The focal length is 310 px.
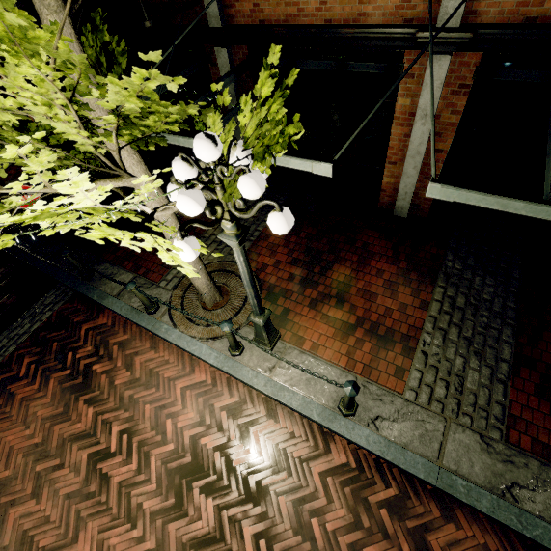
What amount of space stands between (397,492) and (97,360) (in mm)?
5247

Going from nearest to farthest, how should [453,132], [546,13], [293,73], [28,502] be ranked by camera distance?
[293,73] < [546,13] < [28,502] < [453,132]

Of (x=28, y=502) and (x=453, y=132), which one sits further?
(x=453, y=132)

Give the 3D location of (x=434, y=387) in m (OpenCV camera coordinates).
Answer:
(2.34, 1.64, 4.60)

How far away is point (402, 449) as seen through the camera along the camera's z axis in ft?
13.7

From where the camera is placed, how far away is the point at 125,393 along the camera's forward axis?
5.24 metres

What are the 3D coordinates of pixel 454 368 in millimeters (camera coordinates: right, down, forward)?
(2698, 1395, 4734)

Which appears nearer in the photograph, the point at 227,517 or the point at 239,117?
the point at 239,117

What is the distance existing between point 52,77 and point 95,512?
5182mm

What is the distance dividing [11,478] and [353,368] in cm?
544

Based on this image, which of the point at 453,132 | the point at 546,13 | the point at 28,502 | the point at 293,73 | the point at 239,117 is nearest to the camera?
the point at 293,73

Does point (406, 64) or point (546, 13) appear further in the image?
point (406, 64)

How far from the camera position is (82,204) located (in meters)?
2.32

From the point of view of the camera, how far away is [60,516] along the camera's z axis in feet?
14.1

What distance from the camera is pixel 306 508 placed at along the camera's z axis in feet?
13.2

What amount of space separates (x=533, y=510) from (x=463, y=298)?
2927mm

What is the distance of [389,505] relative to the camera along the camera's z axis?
3.96 metres

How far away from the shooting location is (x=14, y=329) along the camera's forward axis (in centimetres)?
634

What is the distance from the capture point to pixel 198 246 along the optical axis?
2.74 meters

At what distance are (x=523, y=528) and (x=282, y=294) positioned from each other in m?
4.35

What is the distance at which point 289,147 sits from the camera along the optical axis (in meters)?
7.41

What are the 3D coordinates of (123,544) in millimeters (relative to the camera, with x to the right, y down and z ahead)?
(-1949, 3453, 4020)

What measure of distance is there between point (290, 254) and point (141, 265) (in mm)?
3357
